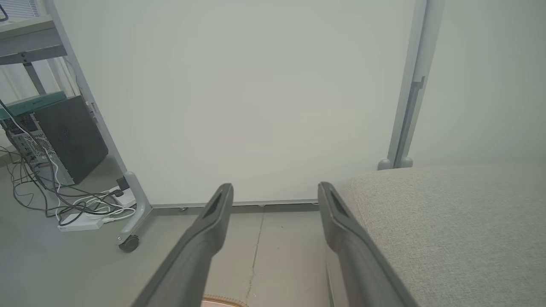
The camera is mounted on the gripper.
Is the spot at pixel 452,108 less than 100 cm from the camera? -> yes
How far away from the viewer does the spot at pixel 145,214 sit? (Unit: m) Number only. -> 0.852
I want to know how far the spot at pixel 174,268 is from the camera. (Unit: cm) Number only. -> 6.3
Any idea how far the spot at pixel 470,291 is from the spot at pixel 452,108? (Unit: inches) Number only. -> 24.5
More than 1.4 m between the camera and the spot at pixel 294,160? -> no
